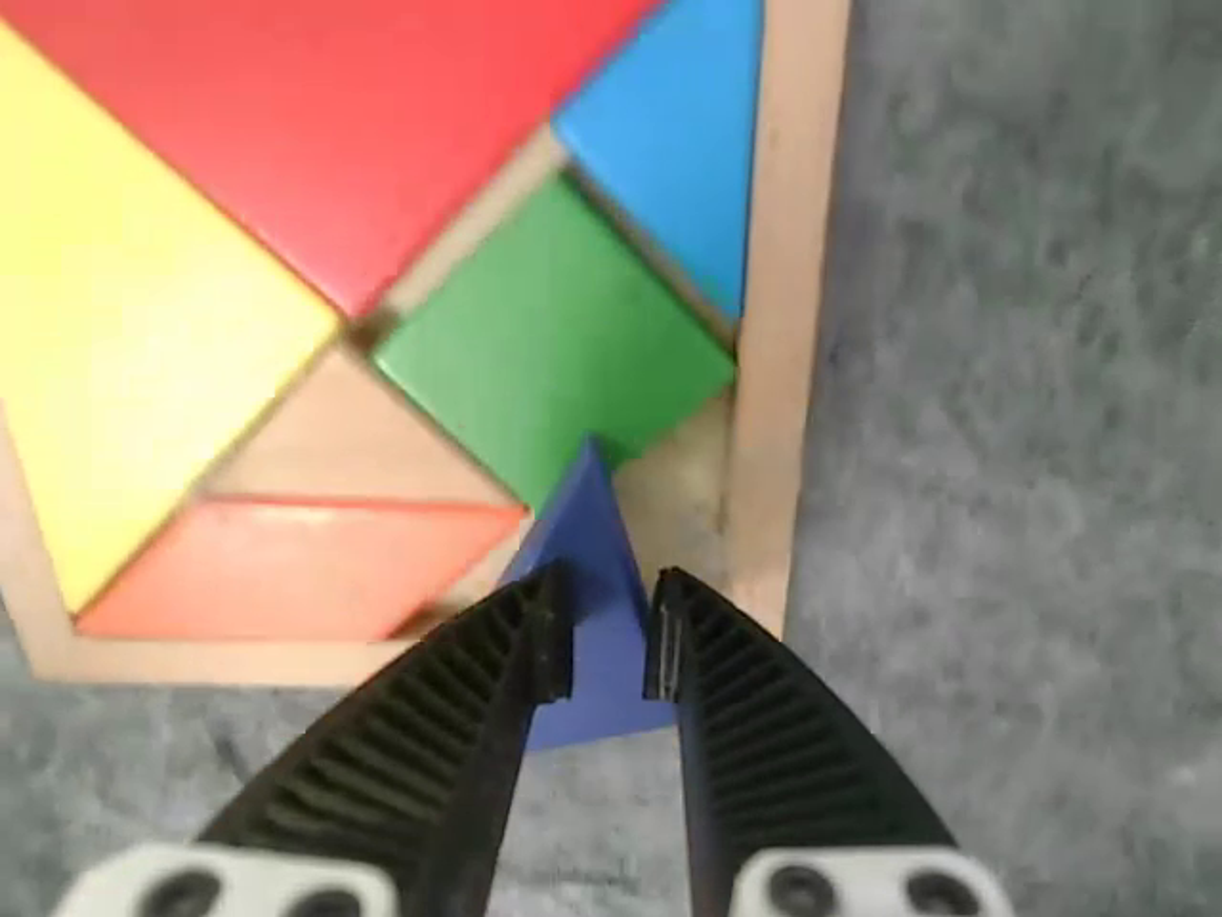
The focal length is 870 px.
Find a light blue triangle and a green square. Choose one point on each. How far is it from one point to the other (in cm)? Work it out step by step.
Light blue triangle: at (678, 153), depth ≈ 11.1 cm
Green square: at (554, 354), depth ≈ 12.2 cm
Difference in the image plane ≈ 2.9 cm
Depth difference = 12.2 - 11.1 = 1.1 cm
Straight-line distance = sqrt(difference in the image plane^2 + depth difference^2) = sqrt(2.9^2 + 1.1^2) = 3.1 cm
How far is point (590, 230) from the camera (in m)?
0.114
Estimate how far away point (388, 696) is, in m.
0.097
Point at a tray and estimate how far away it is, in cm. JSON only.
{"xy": [787, 289], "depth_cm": 11.7}
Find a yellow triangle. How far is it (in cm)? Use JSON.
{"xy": [136, 325], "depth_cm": 12.2}
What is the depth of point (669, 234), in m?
0.116
